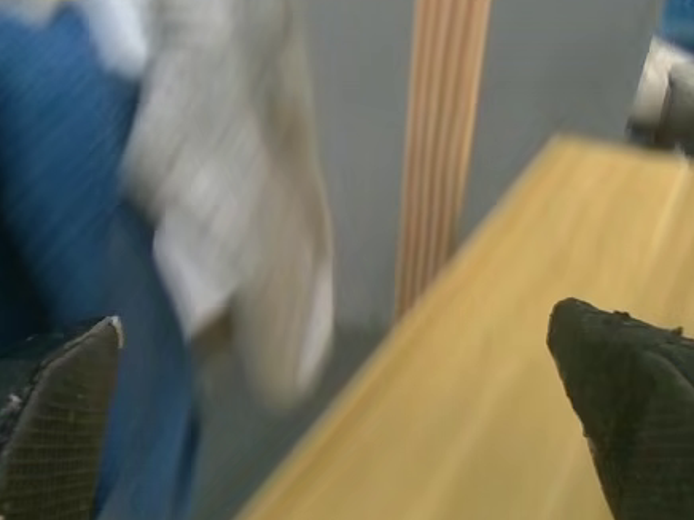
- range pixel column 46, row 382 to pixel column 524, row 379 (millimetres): 264
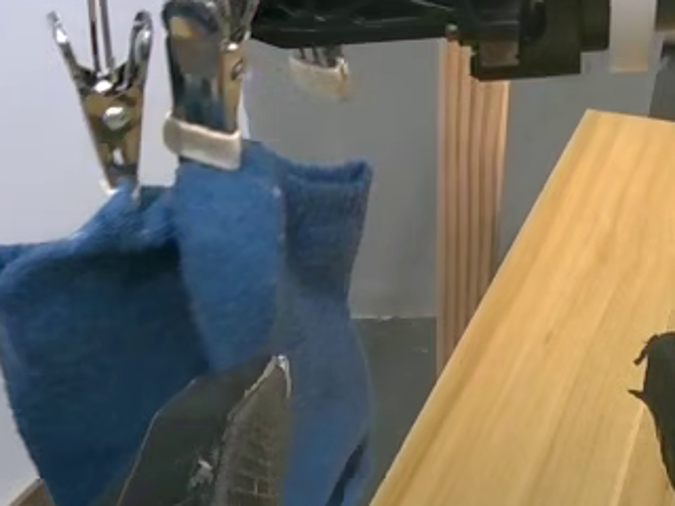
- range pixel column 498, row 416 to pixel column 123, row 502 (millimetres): 338
